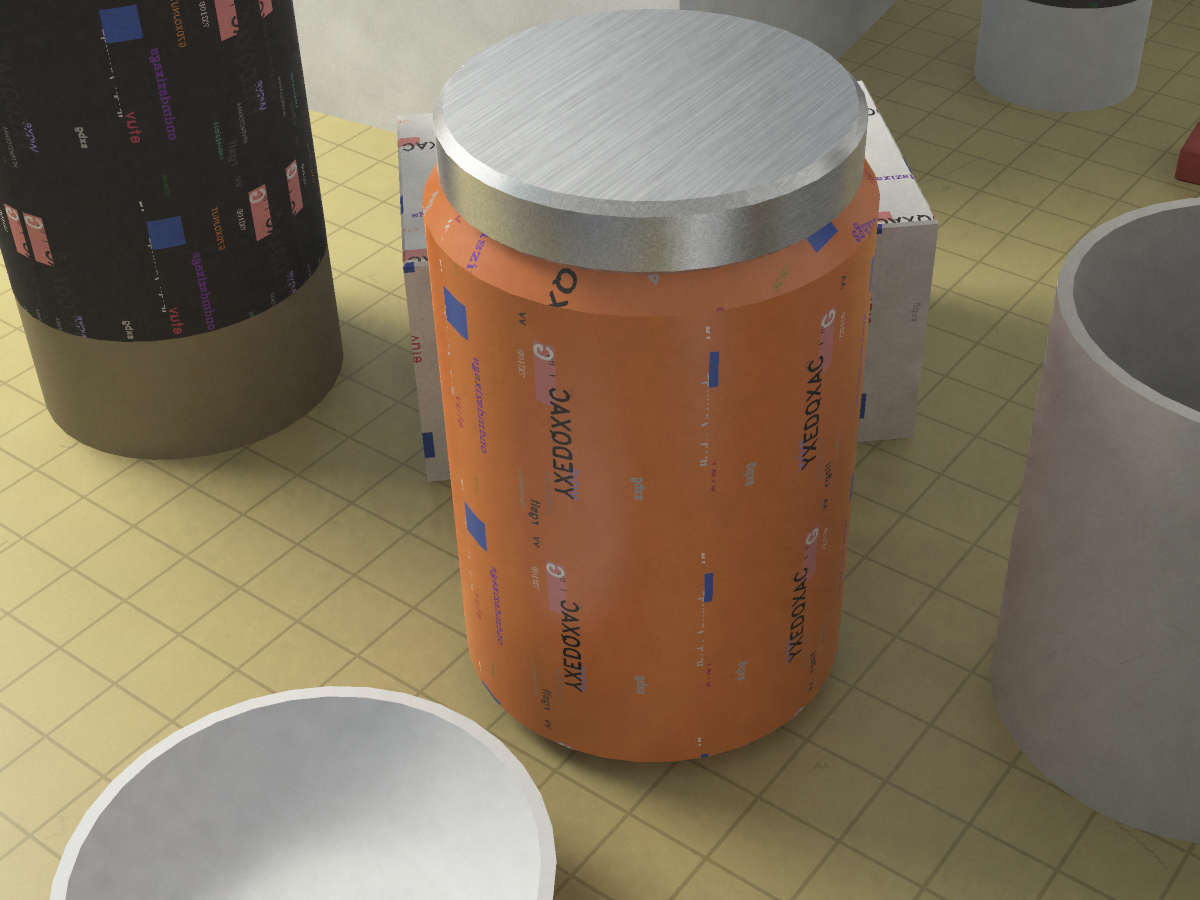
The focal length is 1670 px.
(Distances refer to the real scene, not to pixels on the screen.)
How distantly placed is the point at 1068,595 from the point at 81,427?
0.897ft

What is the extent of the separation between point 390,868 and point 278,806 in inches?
1.13

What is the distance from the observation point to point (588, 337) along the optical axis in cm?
29.8

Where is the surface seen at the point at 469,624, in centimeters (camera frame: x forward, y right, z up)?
(38.4, -3.0, -4.0)

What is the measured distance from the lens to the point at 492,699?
15.41 inches

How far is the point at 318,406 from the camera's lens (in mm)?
482

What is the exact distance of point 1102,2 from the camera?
1.918 ft

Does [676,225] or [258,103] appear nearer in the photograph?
[676,225]

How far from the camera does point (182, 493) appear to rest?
0.45m

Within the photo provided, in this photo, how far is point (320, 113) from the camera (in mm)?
624

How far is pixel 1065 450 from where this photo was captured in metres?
0.33

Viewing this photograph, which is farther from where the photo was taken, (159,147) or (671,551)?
(159,147)

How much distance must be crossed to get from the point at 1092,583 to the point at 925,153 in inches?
11.39

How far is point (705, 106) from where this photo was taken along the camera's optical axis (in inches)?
12.29

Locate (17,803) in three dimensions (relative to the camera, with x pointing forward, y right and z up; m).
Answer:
(0.370, -0.129, -0.078)

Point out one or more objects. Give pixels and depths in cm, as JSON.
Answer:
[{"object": "jar", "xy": [652, 370], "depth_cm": 30.1}]

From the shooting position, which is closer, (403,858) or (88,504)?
(403,858)

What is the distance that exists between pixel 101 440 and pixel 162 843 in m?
0.15
